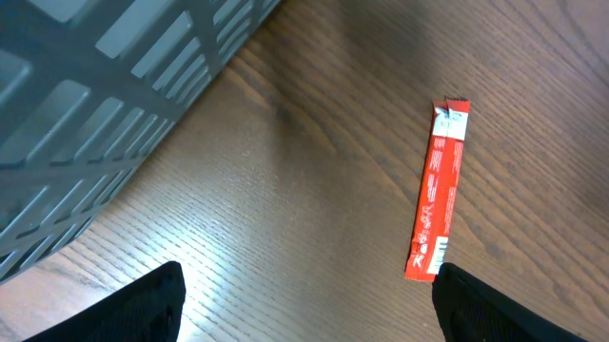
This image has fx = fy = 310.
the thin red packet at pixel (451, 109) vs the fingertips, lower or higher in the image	Higher
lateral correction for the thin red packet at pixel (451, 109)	Right
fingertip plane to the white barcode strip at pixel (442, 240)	13.6 cm
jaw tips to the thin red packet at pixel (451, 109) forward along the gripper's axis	18.9 cm
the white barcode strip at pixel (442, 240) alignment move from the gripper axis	Right: 11.5 cm and down: 9.4 cm
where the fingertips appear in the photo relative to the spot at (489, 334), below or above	Above
